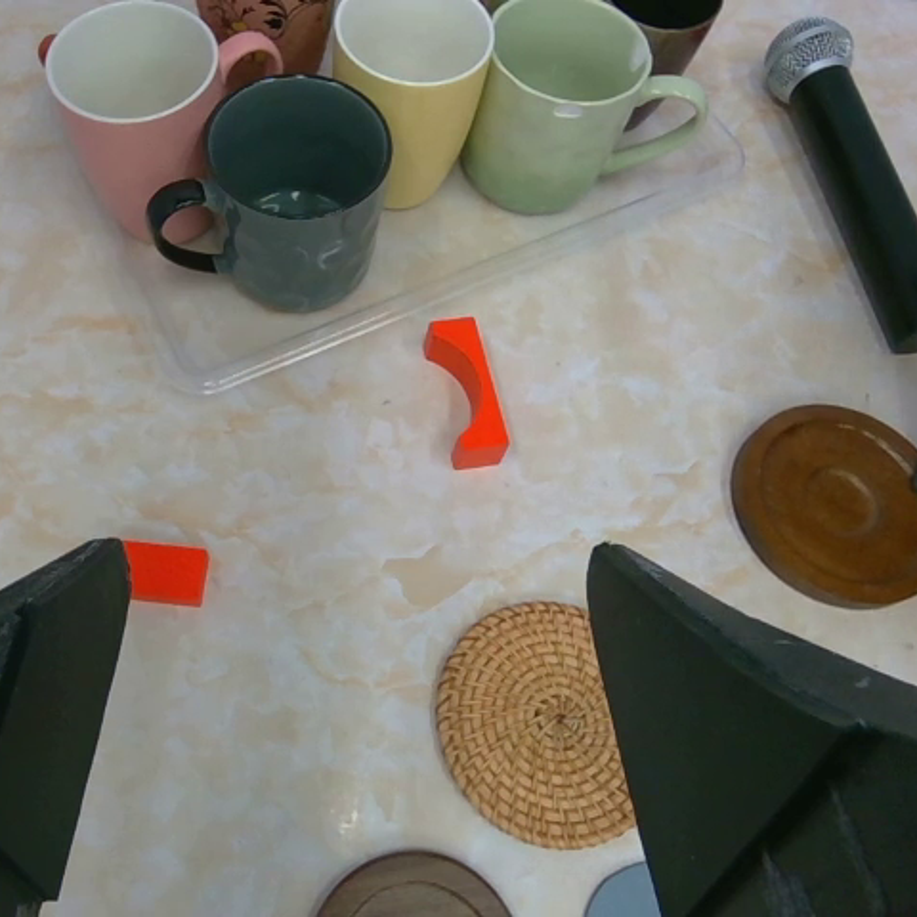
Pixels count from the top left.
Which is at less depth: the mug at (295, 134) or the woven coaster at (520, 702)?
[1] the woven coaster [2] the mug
[1]
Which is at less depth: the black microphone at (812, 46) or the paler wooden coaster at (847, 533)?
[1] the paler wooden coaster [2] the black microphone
[1]
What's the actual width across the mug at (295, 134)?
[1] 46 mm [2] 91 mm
[2]
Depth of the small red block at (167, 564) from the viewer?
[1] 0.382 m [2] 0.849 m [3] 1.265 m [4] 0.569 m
[1]
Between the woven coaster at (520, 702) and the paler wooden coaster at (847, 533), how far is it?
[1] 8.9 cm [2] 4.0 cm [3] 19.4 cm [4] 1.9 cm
[3]
